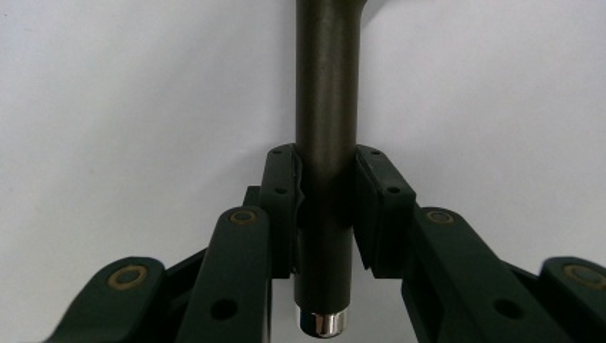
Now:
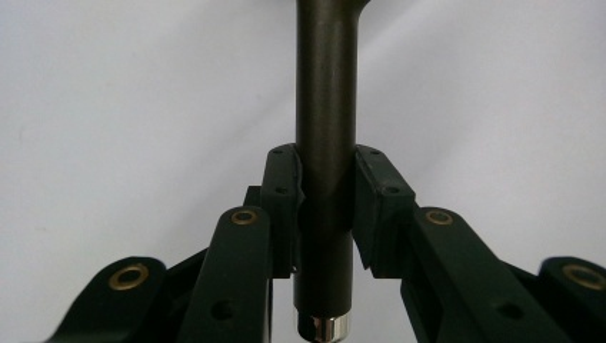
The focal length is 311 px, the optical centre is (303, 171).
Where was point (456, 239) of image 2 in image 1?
on the gripper
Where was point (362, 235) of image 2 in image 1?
on the gripper
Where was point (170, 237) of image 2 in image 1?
[11, 179]
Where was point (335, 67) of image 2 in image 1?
moved
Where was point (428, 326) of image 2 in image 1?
on the gripper
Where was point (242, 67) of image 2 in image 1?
out of view
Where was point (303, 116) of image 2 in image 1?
on the gripper
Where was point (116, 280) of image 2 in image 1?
on the gripper
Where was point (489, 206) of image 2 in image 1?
[572, 56]
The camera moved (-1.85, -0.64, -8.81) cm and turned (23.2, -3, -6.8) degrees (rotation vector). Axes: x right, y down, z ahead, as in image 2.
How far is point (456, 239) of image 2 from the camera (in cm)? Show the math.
Same point in image 1: it moves with the camera, so can't triangulate
Estimated depth: about 6.5 cm
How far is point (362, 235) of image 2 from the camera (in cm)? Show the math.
Same point in image 1: it moves with the camera, so can't triangulate
Estimated depth: about 8.8 cm
